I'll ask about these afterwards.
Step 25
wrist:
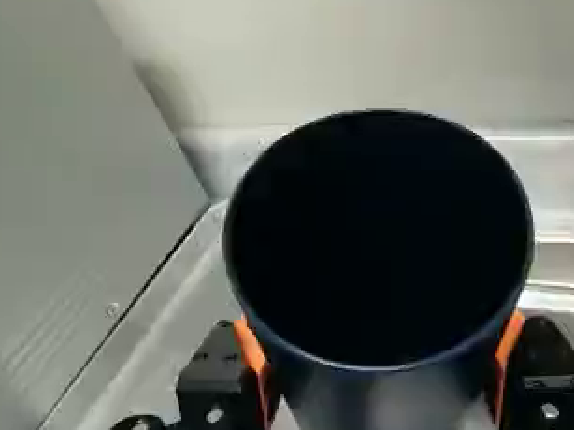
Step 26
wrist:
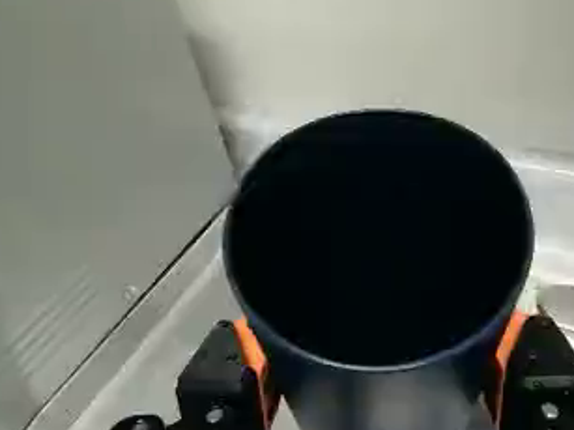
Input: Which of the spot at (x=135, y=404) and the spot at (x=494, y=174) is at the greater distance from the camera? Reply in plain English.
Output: I'd go with the spot at (x=135, y=404).
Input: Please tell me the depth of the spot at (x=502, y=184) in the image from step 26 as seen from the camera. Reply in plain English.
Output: Approximately 0.108 metres.
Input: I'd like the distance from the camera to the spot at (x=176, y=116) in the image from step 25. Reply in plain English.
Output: That's 0.603 metres.
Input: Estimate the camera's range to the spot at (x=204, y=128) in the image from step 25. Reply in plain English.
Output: It's about 0.594 metres away.
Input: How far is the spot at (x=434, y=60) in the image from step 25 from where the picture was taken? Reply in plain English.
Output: Somewhere near 0.412 metres.
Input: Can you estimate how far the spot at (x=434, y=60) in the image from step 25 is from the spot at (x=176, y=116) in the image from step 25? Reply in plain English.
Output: Approximately 0.336 metres.
